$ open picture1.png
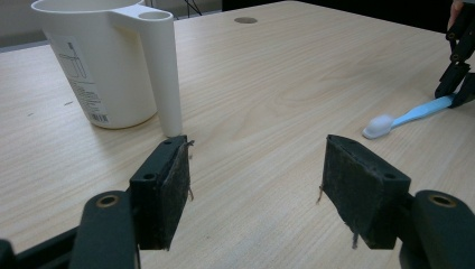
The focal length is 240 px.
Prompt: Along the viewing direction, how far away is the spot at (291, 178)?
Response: The depth is 18.1 cm.

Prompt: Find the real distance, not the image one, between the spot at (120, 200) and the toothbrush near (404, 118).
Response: approx 26.5 cm

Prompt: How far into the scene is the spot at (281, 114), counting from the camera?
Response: Maybe 24.3 cm.

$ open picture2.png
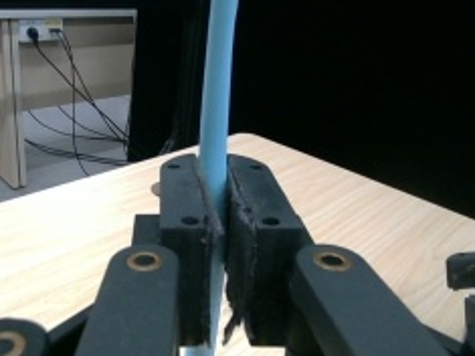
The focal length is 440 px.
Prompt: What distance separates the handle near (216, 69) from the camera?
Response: About 9.3 cm from the camera.

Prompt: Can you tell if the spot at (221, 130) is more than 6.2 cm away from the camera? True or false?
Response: true

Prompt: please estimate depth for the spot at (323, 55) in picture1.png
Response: 36.8 cm or so.

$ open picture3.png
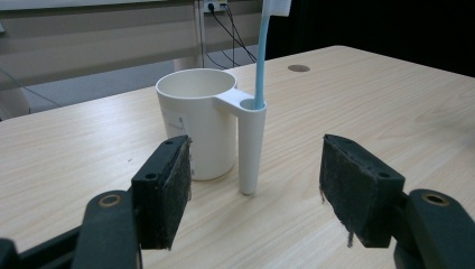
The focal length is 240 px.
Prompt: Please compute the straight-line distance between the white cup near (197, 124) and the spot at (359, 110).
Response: I'd say 28.4 cm.

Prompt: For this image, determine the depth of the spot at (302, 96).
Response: I'd estimate 42.4 cm.

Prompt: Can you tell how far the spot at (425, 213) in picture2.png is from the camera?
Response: 56.7 cm or so.

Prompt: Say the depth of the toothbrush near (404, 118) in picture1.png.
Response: It's roughly 24.0 cm from the lens.

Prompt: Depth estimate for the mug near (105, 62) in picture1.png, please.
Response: 17.7 cm from the camera.

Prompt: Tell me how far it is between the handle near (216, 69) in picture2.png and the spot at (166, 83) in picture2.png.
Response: It comes to 149.1 cm.

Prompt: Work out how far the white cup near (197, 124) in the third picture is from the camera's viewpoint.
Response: Approximately 21.4 cm.

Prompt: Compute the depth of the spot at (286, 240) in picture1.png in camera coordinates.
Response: Its depth is about 14.4 cm.

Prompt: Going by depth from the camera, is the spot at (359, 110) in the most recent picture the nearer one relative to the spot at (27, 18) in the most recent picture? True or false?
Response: true

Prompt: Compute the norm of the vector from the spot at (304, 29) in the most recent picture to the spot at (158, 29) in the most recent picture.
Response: Around 87.7 cm, point to point.

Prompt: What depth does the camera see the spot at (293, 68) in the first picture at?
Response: Depth: 33.0 cm.

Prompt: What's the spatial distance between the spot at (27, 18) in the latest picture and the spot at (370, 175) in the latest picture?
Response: Around 161.0 cm.

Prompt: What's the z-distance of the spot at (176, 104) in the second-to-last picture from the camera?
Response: 156.2 cm from the camera.

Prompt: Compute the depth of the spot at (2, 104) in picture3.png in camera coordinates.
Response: It's 115.2 cm away.

